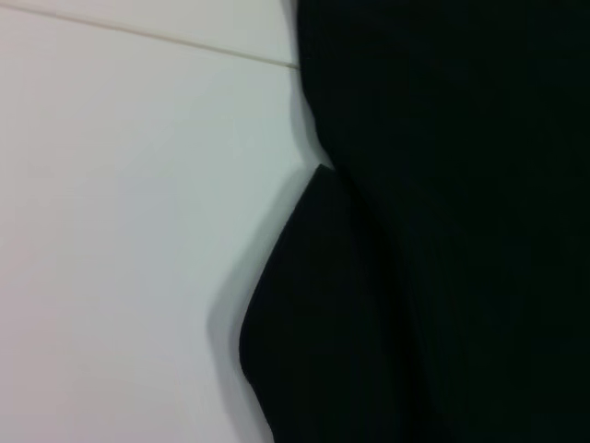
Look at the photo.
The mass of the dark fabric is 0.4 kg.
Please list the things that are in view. A dark piece of fabric and a white surface.
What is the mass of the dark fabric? 0.4 kg
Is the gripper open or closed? The gripper is not visible.
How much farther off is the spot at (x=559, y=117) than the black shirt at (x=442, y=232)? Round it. 0.09 m
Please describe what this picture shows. A dark, nearly black piece of fabric lies over the right side of a pale, white surface that has a thin line running across its upper left.
